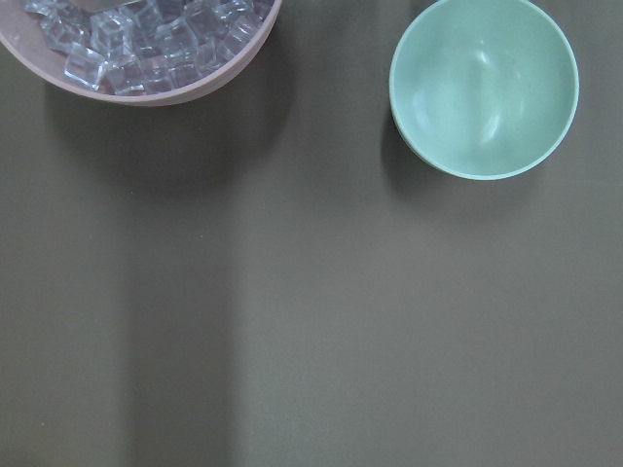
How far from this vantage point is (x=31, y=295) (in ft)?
1.209

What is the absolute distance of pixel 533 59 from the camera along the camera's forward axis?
0.348m

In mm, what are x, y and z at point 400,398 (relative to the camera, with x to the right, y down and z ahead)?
(73, 139, 377)

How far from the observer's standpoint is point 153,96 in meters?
0.279

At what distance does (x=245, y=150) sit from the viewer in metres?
0.374

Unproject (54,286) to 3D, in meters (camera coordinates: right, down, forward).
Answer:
(-0.212, 0.045, 0.369)

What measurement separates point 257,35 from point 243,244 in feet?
0.539

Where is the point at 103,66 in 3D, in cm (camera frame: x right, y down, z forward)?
(-14.7, -11.6, 31.5)

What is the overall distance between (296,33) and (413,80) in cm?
10.5

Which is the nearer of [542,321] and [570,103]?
[570,103]

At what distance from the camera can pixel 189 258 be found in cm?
37.2

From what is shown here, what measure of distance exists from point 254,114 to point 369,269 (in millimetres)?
160

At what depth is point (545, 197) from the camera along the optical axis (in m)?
0.380

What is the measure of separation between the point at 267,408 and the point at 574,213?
0.306 m

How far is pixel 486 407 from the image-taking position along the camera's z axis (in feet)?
1.242

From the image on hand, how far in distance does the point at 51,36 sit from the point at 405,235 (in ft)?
0.989

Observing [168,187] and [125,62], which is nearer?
[125,62]

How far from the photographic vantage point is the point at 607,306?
15.00 inches

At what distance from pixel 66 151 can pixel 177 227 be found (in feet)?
0.361

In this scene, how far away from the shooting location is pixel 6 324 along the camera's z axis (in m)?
0.368

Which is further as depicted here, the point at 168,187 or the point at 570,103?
the point at 168,187
